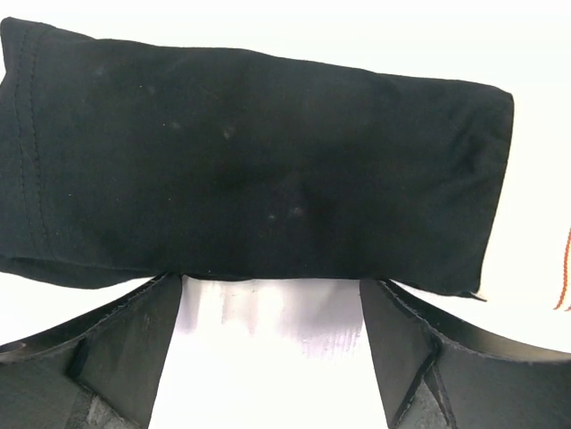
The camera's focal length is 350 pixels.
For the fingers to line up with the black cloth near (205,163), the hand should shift 2.2 centimeters to the left.
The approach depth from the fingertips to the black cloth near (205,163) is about 1.6 centimeters.
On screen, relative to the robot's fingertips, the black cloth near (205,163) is higher.
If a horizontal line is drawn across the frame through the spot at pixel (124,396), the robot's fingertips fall above it.
